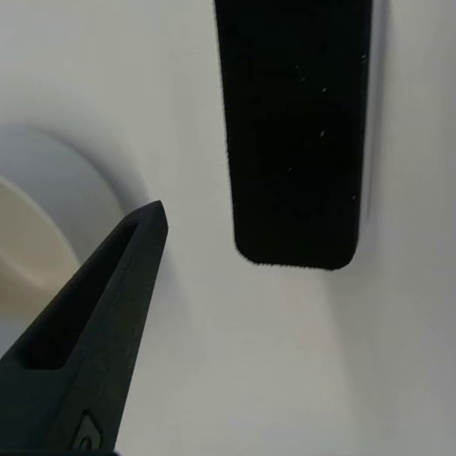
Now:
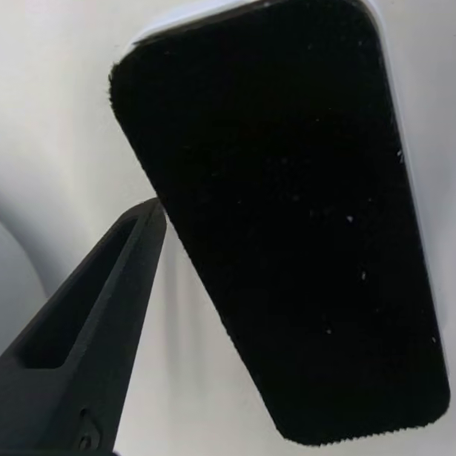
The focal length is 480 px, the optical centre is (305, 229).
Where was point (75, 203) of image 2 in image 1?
[128, 148]
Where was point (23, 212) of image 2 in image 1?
[102, 161]
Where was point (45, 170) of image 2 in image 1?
[107, 130]
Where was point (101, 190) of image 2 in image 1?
[140, 134]
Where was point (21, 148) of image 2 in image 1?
[91, 119]
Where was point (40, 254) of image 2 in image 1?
[117, 188]
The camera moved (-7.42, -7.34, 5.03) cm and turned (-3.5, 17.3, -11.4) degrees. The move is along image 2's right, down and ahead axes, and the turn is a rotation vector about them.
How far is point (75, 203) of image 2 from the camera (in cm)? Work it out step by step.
Same point in image 1: (128, 148)
Lens distortion: small
Corrected for the turn = (128, 148) rotated by (3.5, -17.3, 11.4) degrees = (-39, 44)
Disparity in y = 44 - 203 = -159 px
Pixels from centre = 44 - 229 = -185 px
Depth = (focal length · move down - pixels from centre · move ahead) / disparity = (480 · (-7.34) - (-185) · 5.03) / (-159) = (-3523.2 - (-930.55)) / (-159) = -2592.65 / (-159) = 16.3 cm
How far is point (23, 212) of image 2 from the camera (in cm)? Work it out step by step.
Same point in image 1: (102, 161)
Lens distortion: small
Corrected for the turn = (102, 161) rotated by (3.5, -17.3, 11.4) degrees = (-78, 50)
Disparity in y = 50 - 212 = -162 px
Pixels from centre = 50 - 229 = -179 px
Depth = (focal length · move down - pixels from centre · move ahead) / disparity = (480 · (-7.34) - (-179) · 5.03) / (-162) = (-3523.2 - (-900.37)) / (-162) = -2622.83 / (-162) = 16.2 cm
